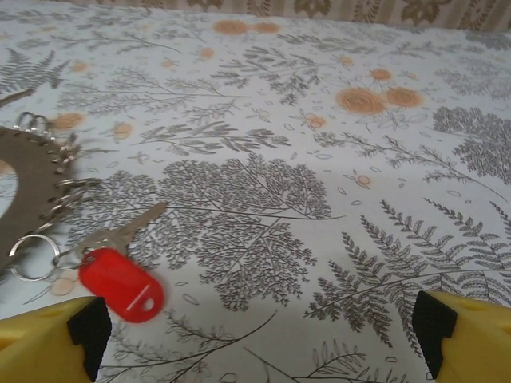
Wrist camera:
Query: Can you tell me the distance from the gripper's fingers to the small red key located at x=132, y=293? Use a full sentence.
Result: The distance separating the small red key located at x=132, y=293 from the fingertips is 7.8 cm.
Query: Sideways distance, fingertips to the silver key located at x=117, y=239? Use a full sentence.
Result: Compared with the fingertips, the silver key located at x=117, y=239 sits off to the side by 7.7 cm left.
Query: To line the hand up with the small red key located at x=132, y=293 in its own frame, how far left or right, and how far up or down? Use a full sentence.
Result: The alignment correction needed for the small red key located at x=132, y=293 in the end effector's frame is 5.9 cm left and 3.1 cm down.
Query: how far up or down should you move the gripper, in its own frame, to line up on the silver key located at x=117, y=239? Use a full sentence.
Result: In gripper coordinates, the vertical correction needed to align with the silver key located at x=117, y=239 is 2.3 cm down.
